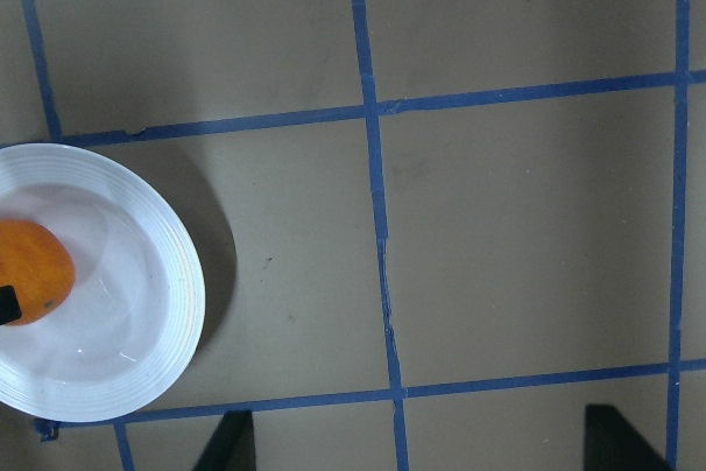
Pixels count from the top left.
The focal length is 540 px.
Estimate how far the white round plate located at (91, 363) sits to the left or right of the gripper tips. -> left: 24.5 centimetres
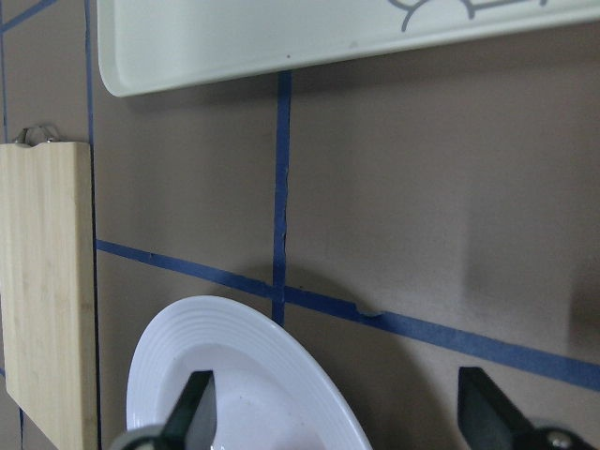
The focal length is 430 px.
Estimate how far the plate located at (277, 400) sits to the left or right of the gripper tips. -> left: 2.6 centimetres
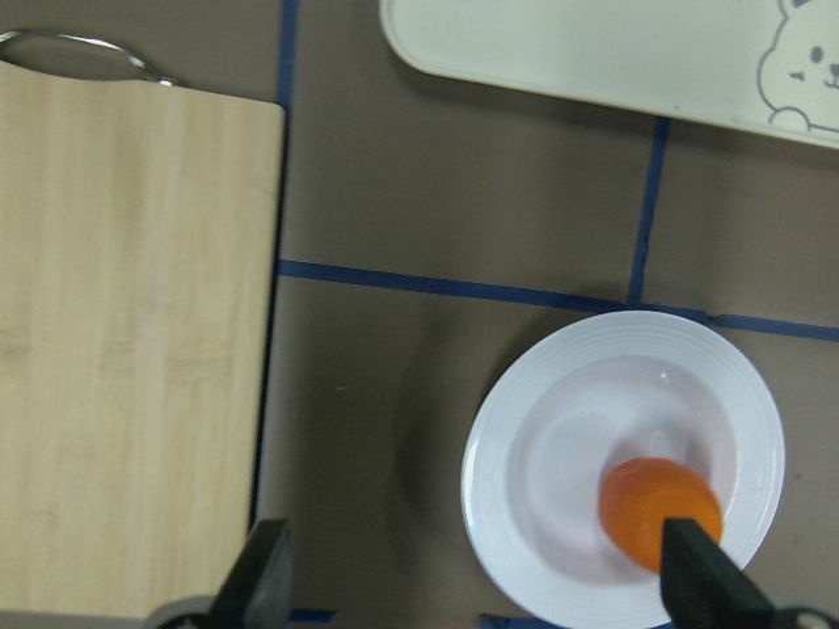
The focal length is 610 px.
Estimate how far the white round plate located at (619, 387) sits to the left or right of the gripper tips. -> right: 12.8 centimetres
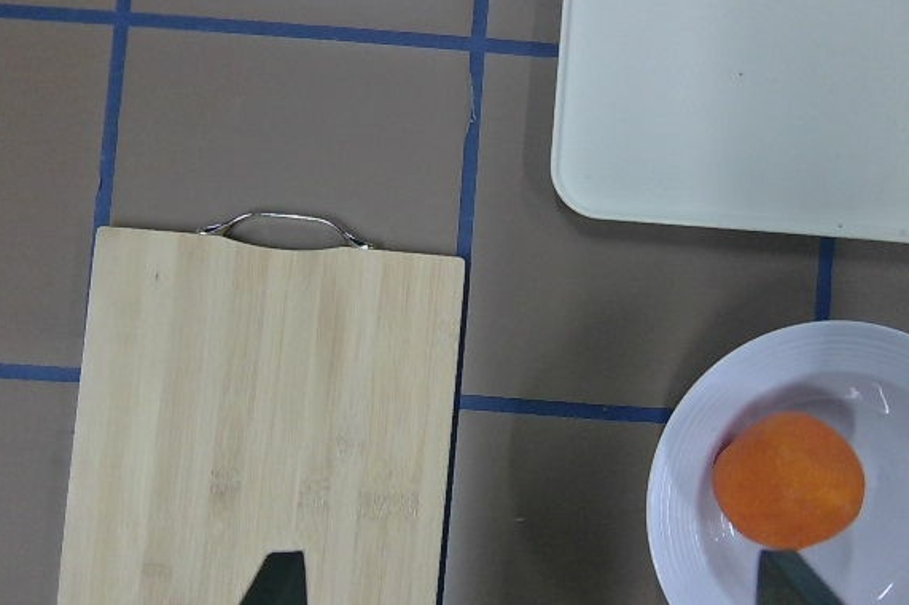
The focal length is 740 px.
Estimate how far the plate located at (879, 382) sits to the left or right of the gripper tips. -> right: 24.6 centimetres
